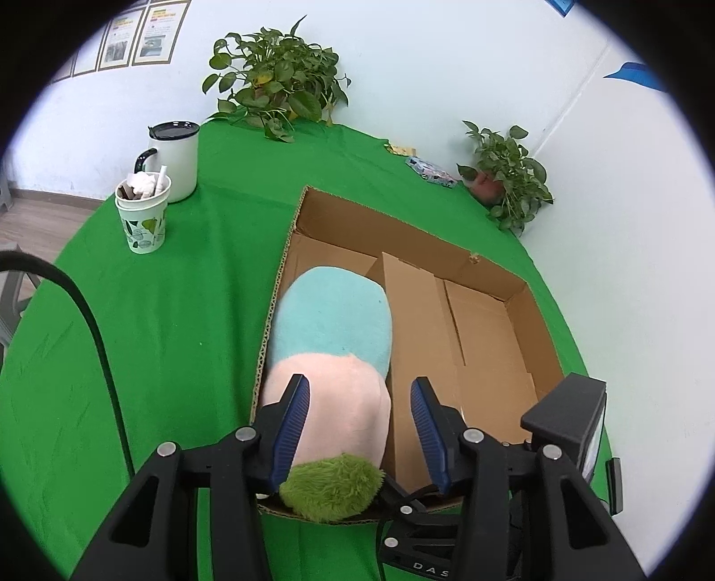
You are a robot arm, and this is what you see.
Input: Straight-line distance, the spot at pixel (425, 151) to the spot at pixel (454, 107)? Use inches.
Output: 9.9 inches or so.
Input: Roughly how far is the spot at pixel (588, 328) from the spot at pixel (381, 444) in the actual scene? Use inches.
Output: Estimated: 34.3 inches.
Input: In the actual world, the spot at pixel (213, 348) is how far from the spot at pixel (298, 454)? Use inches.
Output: I get 6.3 inches.
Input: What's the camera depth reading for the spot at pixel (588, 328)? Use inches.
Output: That's 25.7 inches.
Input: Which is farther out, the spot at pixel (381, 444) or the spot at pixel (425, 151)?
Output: The spot at pixel (425, 151) lies farther out.
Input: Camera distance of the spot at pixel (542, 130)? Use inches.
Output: Estimated at 33.6 inches.
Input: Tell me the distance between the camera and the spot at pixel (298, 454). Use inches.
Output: Approximately 5.1 inches.
